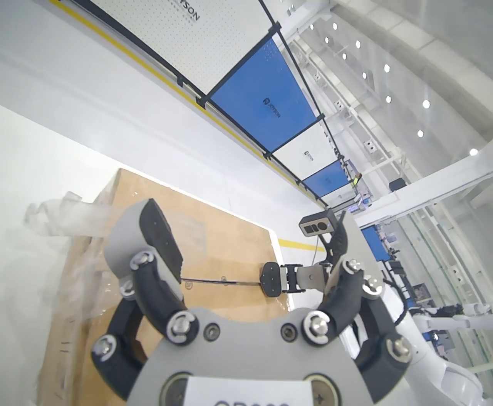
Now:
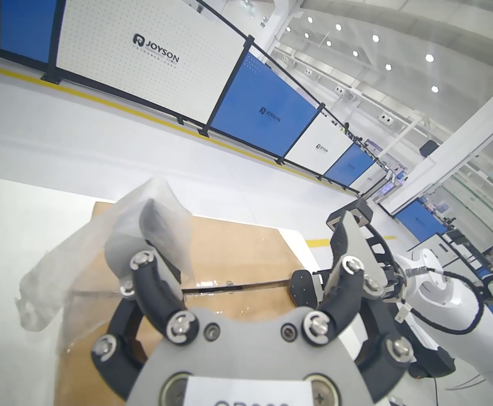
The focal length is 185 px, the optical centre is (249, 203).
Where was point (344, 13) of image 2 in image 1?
[367, 33]
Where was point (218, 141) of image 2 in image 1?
[213, 116]
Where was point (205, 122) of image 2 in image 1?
[205, 92]
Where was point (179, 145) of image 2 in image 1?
[173, 108]
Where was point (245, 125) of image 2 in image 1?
[245, 109]
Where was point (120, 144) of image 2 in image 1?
[110, 87]
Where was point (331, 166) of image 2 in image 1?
[311, 175]
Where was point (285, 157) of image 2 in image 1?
[273, 153]
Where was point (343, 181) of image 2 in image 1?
[317, 192]
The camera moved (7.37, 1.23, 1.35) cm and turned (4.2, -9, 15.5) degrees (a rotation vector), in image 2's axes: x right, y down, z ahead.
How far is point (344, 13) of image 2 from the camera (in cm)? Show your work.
Match in image 1: (367, 33)
Lens distortion: too large to triangulate
Depth ≈ 418.1 cm
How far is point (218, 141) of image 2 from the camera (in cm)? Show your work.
Match in image 1: (213, 116)
Lens distortion: small
With the camera's turn undone = (213, 116) rotated by (-4.2, 9, -15.5) degrees = (224, 142)
Shift in x = 224 - 218 = 6 px, too small to triangulate
Depth ≈ 246.0 cm
